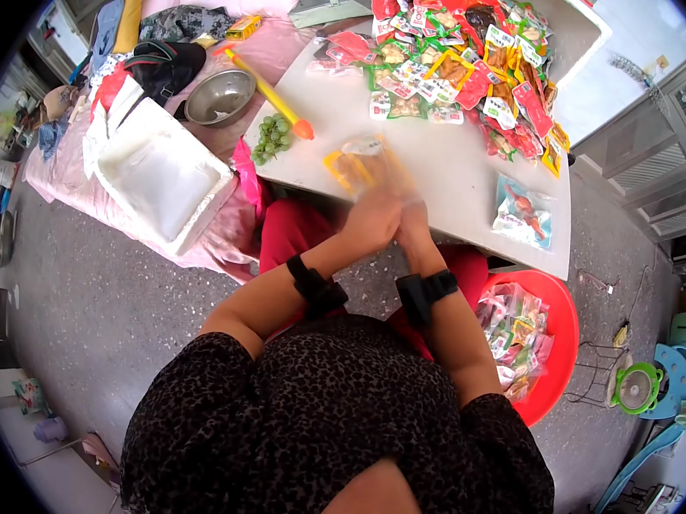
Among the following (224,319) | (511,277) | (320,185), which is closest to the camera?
(224,319)

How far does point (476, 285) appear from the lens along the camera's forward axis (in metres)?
0.49

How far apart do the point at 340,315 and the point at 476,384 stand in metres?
0.26

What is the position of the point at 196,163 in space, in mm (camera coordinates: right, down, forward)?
(-303, -189, 452)

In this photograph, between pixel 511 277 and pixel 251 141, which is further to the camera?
pixel 511 277

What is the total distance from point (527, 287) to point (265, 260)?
3.174 ft

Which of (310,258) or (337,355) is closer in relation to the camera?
(337,355)

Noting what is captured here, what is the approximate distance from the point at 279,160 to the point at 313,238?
0.593 feet

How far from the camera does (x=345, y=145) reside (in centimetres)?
46.1

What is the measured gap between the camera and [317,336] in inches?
10.88

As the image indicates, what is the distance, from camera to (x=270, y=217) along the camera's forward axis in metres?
0.51

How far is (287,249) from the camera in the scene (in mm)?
491

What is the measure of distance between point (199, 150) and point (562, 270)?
0.86m

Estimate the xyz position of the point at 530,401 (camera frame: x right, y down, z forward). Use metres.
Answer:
(0.743, 0.591, 0.734)

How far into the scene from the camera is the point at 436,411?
200 mm

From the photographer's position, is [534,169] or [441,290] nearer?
[441,290]

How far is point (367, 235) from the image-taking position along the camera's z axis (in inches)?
14.14

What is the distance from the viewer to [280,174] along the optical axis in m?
0.48

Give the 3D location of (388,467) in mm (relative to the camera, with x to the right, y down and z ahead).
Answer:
(31, 160, 149)

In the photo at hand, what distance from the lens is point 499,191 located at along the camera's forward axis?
0.46 m

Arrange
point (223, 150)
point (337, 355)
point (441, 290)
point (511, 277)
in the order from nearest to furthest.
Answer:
point (337, 355)
point (441, 290)
point (223, 150)
point (511, 277)

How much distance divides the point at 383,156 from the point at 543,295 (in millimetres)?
957

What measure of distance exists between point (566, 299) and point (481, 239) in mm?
728
